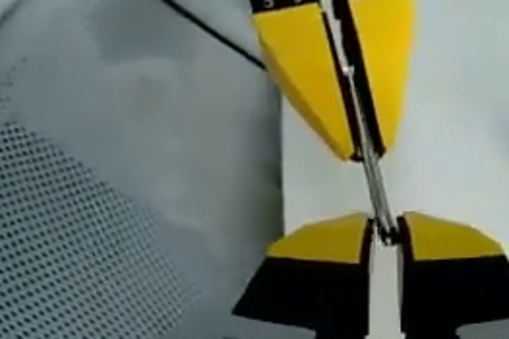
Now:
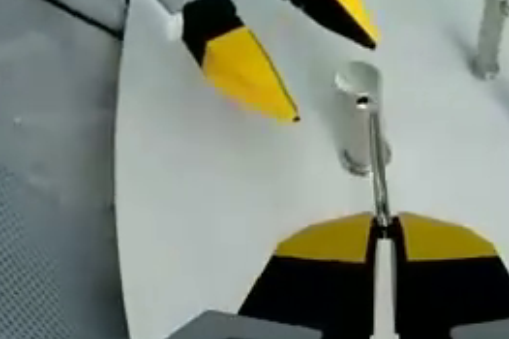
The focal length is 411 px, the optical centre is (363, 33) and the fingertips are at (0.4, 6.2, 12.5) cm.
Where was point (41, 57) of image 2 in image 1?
[190, 82]
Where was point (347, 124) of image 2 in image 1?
out of view
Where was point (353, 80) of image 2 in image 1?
out of view
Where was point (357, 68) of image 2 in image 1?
out of view
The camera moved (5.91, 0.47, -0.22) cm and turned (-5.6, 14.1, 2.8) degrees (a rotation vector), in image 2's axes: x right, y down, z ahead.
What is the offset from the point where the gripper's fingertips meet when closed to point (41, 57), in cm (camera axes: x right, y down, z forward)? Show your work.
Match in image 1: (190, 82)
Lens distortion: too large to triangulate
Depth ≈ 23.2 cm
Right of the camera ≈ -23.6 cm
Down from the camera ≈ 1.7 cm
Offset = (right, down, depth) − fingertips = (-23.6, 1.7, 23.2) − (0.4, 6.2, 12.5) = (-24.0, -4.5, 10.7) cm
Is that point where the fingertips would close? no
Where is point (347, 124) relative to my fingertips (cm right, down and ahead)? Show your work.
Match in image 1: out of view, so can't triangulate
Depth ≈ 18.6 cm
Right of the camera = (x − centre x) × depth / focal length = (347 − 363) × 18.6 / 411 = -0.7 cm
Down from the camera = (y − centre y) × depth / focal length = (124 − 33) × 18.6 / 411 = 4.1 cm
Offset = (right, down, depth) − fingertips = (-0.7, 4.1, 18.6) − (0.4, 6.2, 12.5) = (-1.1, -2.1, 6.1) cm
Is that point where the fingertips would close? no
